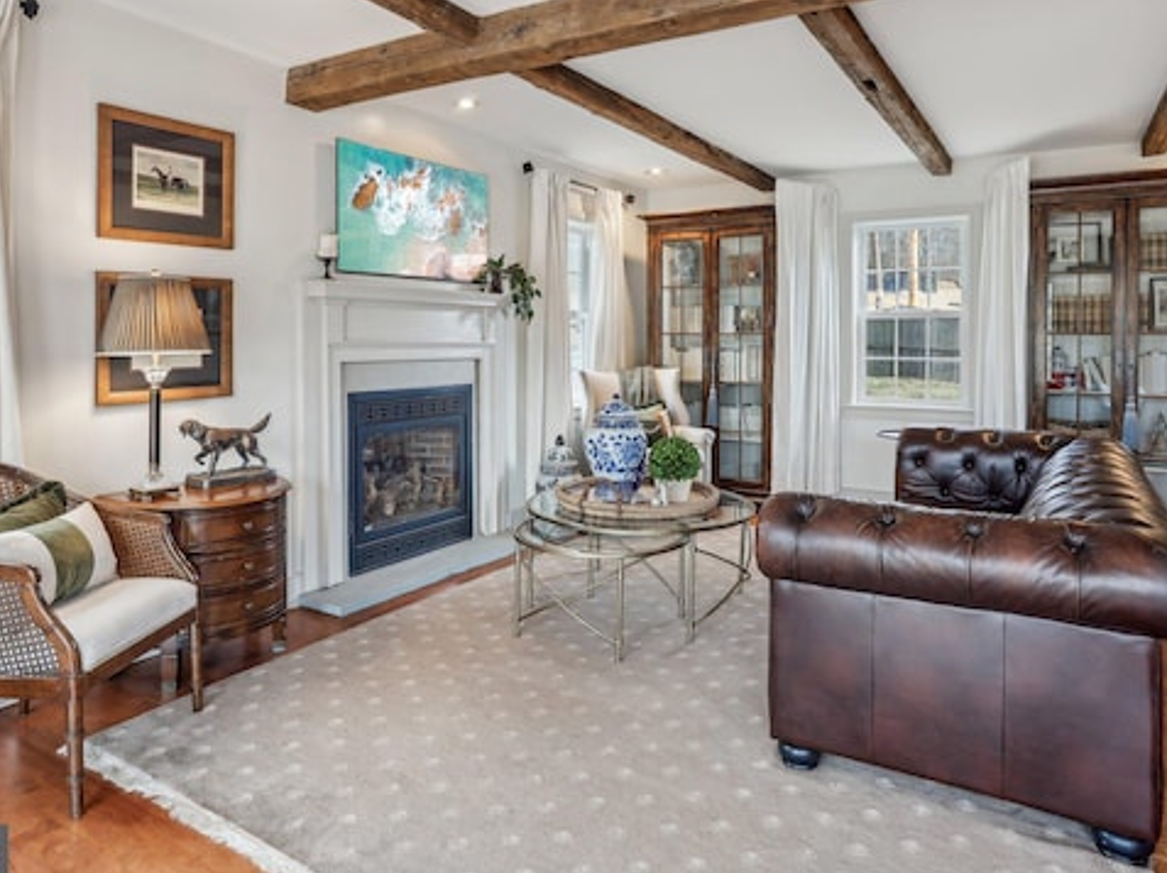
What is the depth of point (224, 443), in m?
3.08
